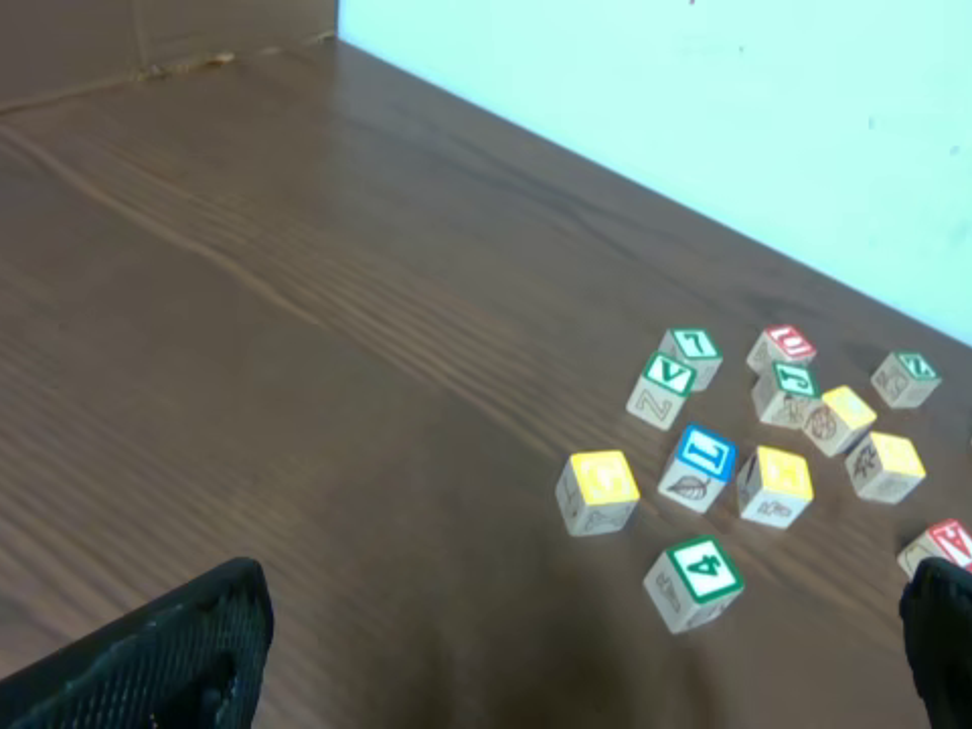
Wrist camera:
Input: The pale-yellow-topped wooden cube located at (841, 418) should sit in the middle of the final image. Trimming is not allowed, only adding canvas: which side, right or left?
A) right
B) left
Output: A
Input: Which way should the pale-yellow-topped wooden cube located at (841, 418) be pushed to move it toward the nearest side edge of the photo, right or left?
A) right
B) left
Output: A
